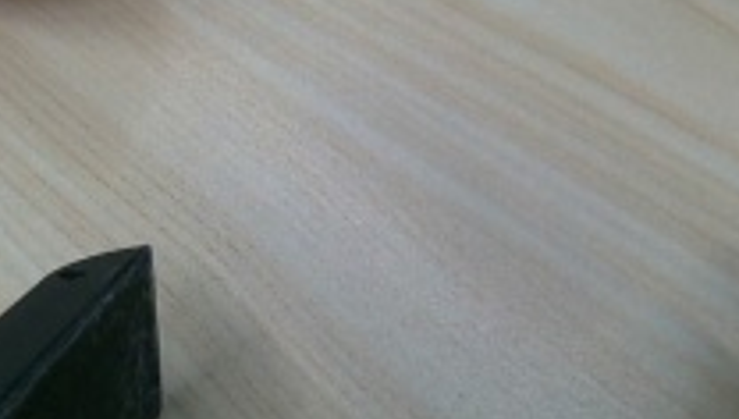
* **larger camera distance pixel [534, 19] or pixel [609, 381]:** pixel [534, 19]
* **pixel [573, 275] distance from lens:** 11.0 cm
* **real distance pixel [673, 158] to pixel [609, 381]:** 4.0 cm
